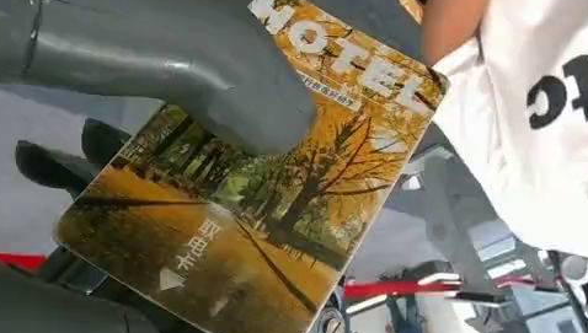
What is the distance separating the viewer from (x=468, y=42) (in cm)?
75.4

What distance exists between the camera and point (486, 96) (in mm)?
756

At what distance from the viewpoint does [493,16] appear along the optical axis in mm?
723

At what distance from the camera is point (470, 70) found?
76.0cm

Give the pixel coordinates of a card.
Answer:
(249, 171)

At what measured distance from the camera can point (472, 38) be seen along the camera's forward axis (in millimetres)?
754

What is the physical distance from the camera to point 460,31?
2.441 ft
